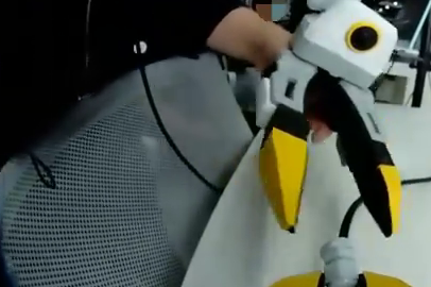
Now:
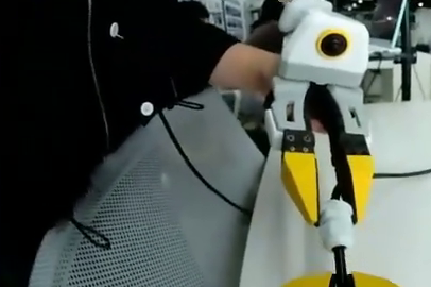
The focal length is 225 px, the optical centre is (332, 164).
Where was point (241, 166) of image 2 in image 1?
[223, 140]
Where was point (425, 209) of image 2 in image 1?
[418, 224]
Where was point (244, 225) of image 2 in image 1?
[210, 204]
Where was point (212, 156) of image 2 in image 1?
[192, 122]
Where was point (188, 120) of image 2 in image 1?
[174, 79]
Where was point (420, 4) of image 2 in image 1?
out of view
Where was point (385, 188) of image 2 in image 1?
hidden
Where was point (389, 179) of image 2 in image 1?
hidden
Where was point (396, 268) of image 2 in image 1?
out of view
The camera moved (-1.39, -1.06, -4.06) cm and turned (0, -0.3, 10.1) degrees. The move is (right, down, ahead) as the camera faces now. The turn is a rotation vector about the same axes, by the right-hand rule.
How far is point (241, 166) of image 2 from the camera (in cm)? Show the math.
Same point in image 1: (223, 140)
Lens distortion: too large to triangulate
Depth ≈ 33.1 cm
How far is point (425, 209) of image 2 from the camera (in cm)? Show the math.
Same point in image 1: (418, 224)
Lens distortion: too large to triangulate
Depth ≈ 25.6 cm
